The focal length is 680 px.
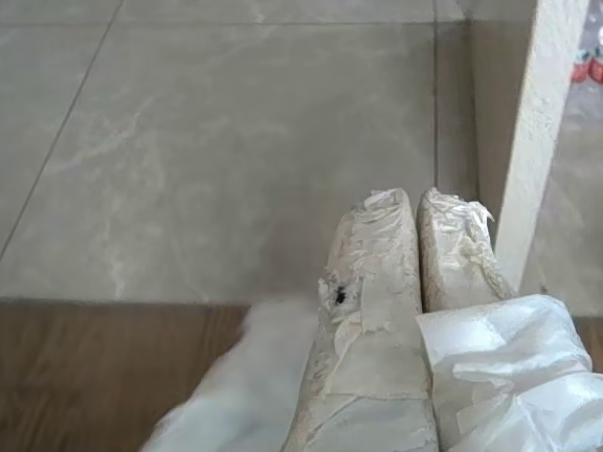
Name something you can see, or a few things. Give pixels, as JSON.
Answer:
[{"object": "bag", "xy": [520, 396]}]

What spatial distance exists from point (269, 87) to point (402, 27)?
27.8cm

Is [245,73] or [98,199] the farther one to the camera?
[245,73]

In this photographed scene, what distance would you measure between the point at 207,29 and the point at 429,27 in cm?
41.2

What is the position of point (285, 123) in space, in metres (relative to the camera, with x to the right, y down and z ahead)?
(-0.026, -0.163, 1.102)

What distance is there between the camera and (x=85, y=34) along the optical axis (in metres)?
1.32

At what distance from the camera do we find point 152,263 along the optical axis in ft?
3.12

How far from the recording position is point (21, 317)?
92.0 centimetres

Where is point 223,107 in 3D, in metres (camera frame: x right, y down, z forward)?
(-0.129, -0.195, 1.143)

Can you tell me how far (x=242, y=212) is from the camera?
993 mm

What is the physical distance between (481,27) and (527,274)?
38.4 cm

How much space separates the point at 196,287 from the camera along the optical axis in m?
0.92

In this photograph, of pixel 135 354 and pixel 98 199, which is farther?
pixel 98 199

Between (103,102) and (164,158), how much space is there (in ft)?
0.64

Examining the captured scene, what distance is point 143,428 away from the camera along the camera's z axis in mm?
797

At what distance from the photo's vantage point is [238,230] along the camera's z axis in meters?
0.97

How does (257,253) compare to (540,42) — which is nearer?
(540,42)

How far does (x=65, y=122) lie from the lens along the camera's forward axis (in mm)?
1159
